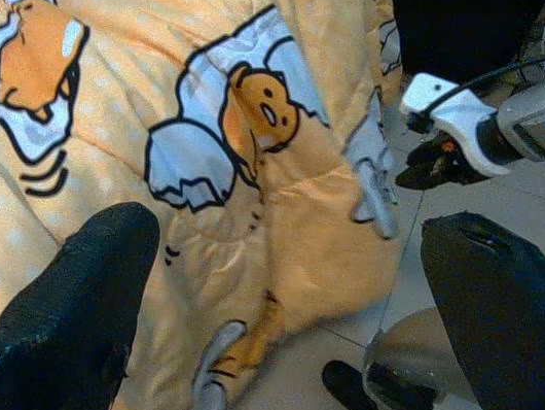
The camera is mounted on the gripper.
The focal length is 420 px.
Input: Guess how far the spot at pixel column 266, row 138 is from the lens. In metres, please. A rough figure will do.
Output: Around 0.48 m.
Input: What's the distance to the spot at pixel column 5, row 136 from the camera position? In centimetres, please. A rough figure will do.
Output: Around 33 cm.
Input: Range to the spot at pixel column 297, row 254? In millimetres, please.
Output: Around 602 mm.
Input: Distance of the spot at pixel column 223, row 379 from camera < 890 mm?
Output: Yes.
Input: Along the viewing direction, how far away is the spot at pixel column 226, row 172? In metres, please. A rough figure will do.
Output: Around 0.43 m.
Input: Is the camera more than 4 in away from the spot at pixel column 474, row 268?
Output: No.
